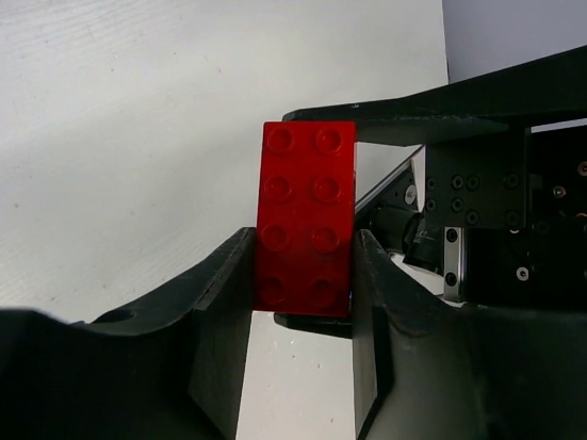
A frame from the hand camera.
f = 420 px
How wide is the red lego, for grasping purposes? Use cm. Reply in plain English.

The red lego: about 3.1 centimeters.

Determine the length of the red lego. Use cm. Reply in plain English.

I'd guess 6.3 centimeters.

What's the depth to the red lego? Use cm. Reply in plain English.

I'd say 13.7 centimeters.

